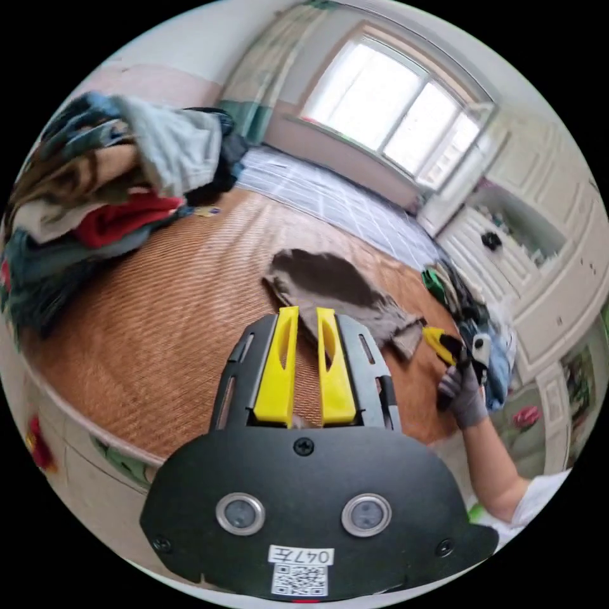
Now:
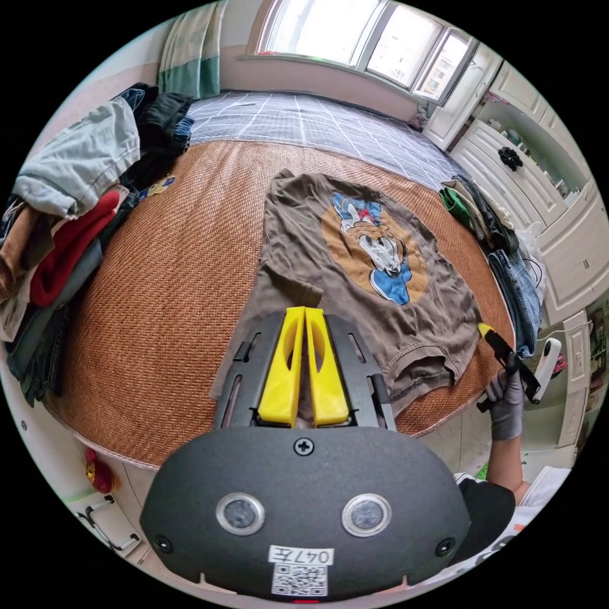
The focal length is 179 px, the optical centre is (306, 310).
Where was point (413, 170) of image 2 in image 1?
[402, 252]
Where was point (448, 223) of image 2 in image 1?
[425, 298]
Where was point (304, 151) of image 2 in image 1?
[320, 223]
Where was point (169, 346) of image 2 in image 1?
[194, 335]
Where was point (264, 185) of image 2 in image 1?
[288, 242]
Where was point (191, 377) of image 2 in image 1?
[210, 366]
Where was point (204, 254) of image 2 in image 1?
[239, 278]
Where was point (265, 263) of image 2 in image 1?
[281, 300]
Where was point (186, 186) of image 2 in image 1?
[230, 221]
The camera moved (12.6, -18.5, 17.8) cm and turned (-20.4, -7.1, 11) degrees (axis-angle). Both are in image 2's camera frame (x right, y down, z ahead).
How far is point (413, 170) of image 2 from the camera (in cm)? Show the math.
Same point in image 1: (402, 252)
Lens distortion: too large to triangulate
Depth by eye ≈ 173.1 cm
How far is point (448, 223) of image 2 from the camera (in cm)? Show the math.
Same point in image 1: (425, 298)
Lens distortion: too large to triangulate
Depth by eye ≈ 135.4 cm
